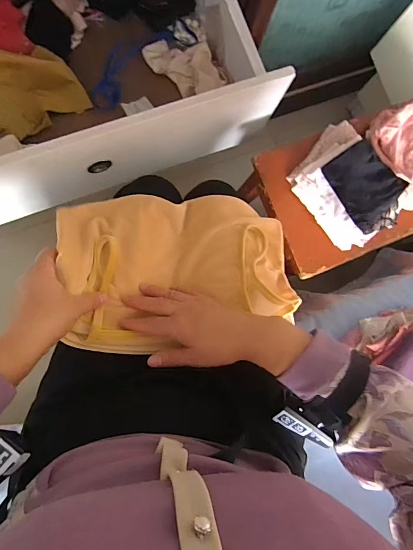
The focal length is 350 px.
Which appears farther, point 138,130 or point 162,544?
point 138,130

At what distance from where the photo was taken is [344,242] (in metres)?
0.576

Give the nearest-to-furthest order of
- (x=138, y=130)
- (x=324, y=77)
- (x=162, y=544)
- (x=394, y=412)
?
(x=162, y=544) < (x=394, y=412) < (x=138, y=130) < (x=324, y=77)

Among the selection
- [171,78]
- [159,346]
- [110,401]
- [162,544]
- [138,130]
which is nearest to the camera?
[162,544]

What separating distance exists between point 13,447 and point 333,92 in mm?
1057

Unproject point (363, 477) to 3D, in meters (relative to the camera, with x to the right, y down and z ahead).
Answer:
(0.147, 0.191, 0.332)

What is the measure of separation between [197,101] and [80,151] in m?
0.179

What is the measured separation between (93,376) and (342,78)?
0.934m

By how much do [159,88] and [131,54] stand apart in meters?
0.082

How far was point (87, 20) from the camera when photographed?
0.642 meters

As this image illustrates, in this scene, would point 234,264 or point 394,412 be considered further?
point 234,264

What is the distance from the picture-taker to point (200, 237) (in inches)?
18.76

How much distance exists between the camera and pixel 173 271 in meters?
0.467

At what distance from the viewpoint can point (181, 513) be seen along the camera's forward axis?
0.645 ft

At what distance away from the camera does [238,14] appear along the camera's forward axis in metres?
0.563

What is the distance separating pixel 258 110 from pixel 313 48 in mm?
336

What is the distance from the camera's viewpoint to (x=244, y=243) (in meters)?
0.458

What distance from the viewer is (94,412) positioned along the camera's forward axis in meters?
0.443

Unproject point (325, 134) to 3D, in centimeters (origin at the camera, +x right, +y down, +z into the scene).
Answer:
(18.8, -22.2, 57.6)

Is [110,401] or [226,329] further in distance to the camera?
[110,401]

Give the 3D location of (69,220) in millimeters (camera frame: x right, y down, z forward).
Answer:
(-171, -67, 435)

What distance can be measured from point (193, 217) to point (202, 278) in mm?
91

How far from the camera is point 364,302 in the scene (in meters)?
0.578
